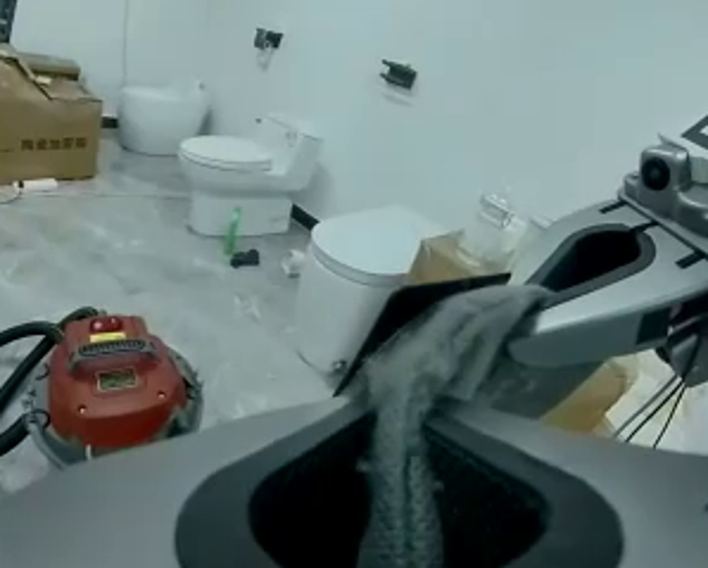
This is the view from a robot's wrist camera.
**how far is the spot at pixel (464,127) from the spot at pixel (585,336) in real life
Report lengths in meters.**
Around 1.685 meters.

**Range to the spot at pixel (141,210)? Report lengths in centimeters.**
Around 179.0 centimeters.

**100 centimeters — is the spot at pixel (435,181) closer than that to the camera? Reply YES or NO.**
NO.

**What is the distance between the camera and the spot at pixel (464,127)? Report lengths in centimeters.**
Around 156.8 centimeters.

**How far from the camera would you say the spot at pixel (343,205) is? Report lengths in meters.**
Around 2.122 meters.

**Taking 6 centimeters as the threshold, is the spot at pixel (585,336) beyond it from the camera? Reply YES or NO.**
YES.

